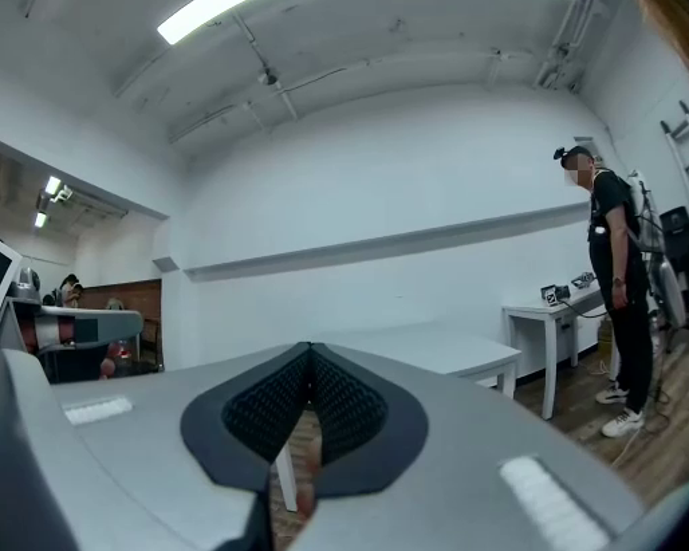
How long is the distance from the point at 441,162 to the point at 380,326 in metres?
1.420

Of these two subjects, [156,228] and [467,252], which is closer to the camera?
[467,252]

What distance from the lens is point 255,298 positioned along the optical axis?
1791mm

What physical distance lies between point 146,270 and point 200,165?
1664 millimetres

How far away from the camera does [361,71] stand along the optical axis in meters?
1.323

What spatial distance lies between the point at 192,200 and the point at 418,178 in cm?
248.3

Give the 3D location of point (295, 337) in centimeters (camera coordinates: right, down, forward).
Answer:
(-41.2, 54.1, 170.2)

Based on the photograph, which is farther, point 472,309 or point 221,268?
point 221,268

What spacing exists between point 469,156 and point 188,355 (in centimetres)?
338.2

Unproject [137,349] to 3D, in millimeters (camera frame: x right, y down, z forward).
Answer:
(-2786, 1149, 1915)

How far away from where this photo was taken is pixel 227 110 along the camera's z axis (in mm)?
1457

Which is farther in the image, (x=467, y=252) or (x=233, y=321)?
(x=233, y=321)

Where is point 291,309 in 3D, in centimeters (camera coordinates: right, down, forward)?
(-45.5, 29.9, 172.4)

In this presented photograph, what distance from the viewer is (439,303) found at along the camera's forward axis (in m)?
1.532

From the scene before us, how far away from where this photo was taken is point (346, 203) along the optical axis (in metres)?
1.583

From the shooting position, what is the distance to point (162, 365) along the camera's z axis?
1.820m

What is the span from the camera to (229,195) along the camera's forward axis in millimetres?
1806

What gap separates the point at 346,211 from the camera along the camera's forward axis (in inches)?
62.17

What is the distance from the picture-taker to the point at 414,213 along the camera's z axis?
1.485m

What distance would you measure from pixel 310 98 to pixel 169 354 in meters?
3.216

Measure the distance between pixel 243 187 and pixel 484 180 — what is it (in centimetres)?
223.7
